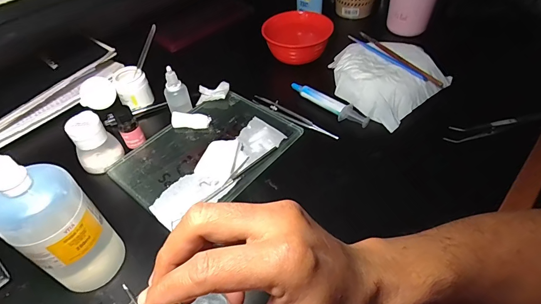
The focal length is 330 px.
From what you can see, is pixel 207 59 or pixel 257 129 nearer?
pixel 257 129

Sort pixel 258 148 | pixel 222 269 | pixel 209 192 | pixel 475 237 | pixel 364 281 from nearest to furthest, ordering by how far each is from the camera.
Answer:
pixel 222 269 < pixel 364 281 < pixel 475 237 < pixel 209 192 < pixel 258 148

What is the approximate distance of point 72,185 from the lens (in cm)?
26.3

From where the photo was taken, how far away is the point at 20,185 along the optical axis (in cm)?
23.5

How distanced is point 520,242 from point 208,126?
0.344 metres

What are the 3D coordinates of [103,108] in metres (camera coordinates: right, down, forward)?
(-0.227, -0.059, 0.454)

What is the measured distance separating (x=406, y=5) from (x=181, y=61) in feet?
1.270

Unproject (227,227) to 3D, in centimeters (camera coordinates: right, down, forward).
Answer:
(-2.3, 4.1, 18.1)

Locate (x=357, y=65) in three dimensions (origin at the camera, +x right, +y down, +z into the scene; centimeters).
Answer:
(12.3, -12.2, 46.4)

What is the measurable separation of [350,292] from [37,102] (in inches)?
19.17

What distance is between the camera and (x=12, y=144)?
450 mm

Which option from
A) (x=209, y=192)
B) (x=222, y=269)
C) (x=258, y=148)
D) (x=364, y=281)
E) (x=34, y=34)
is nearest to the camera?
(x=222, y=269)

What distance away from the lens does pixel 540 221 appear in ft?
0.822

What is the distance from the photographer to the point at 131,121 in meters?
0.412

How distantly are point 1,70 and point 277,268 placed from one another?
55.5 centimetres

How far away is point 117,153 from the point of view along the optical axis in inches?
16.52

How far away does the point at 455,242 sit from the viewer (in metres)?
0.234

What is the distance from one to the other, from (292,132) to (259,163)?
0.068 meters

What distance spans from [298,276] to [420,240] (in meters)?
0.121

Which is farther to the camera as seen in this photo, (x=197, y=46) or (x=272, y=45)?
(x=197, y=46)

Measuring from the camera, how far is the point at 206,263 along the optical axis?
0.539ft

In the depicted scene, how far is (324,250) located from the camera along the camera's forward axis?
7.07 inches

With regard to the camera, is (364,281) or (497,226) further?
(497,226)
